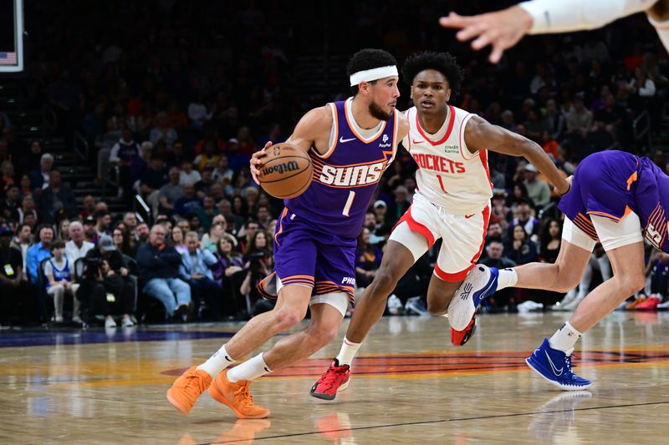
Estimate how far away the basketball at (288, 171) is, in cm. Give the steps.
Endpoints: (285, 142), (285, 199)
True size ≈ 29.2 cm
Apparent size = 199 − 142 = 57 px
Focal length ≈ 1090 px
Depth = focal length × true size ÷ apparent size = 1090 × 29.2 ÷ 57 = 558.4 cm
